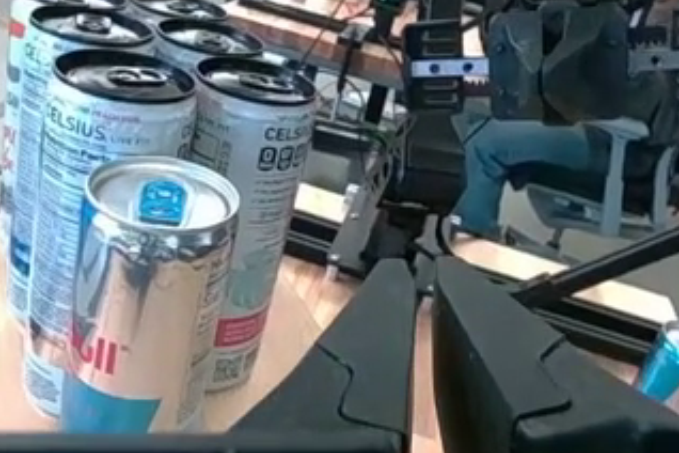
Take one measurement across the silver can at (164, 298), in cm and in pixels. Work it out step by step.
Real span ~ 4.8 cm
Edges: (75, 288), (217, 305)
Span in pixels = sqrt((217 - 75)**2 + (305 - 288)**2) = 143 px
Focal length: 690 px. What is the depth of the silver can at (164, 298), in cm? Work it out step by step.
Depth = focal length * real span / span in pixels = 690 * 4.8 / 143 = 23.2 cm
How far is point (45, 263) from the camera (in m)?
0.282
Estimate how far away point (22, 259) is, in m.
0.336
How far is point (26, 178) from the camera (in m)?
0.317
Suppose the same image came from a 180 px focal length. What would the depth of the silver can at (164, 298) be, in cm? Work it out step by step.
Depth = focal length * real span / span in pixels = 180 * 4.8 / 143 = 6.0 cm
